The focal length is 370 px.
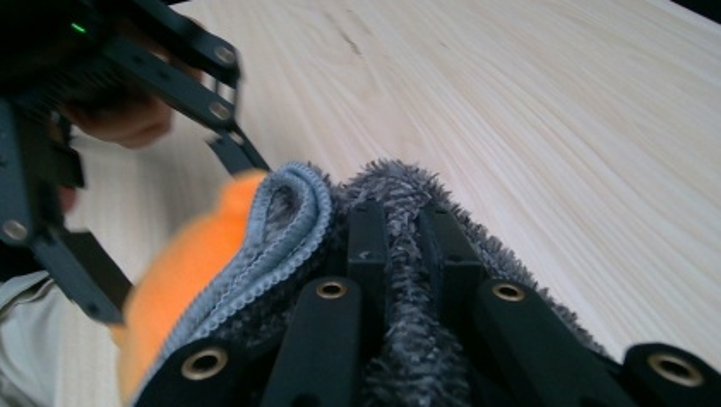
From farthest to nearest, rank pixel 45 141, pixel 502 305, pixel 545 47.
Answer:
pixel 545 47
pixel 45 141
pixel 502 305

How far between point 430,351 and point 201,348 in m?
0.040

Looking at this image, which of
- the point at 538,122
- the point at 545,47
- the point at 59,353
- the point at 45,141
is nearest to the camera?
the point at 45,141

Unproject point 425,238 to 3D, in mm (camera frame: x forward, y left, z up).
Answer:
(85, -15, -8)

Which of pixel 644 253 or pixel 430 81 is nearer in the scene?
pixel 644 253

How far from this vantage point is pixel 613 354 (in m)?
0.189

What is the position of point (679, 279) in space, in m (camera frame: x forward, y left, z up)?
(0.212, -0.183, -0.044)

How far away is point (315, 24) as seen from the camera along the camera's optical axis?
402 mm

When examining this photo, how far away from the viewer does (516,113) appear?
303 mm

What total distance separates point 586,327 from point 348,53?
0.303 metres

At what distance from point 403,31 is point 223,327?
37.6 centimetres

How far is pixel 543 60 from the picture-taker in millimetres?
345

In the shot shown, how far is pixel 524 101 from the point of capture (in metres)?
0.311

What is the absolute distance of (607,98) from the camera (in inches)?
12.17

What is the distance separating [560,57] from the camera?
347mm

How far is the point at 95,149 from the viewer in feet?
0.985

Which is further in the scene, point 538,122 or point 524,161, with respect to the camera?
point 538,122

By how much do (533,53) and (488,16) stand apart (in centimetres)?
7.8

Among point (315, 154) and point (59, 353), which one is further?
point (315, 154)

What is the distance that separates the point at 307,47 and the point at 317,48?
1.1 centimetres

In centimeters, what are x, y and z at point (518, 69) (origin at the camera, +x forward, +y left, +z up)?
(33.8, -14.4, 12.3)

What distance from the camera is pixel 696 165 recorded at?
26.2cm

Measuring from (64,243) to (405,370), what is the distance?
0.126 m
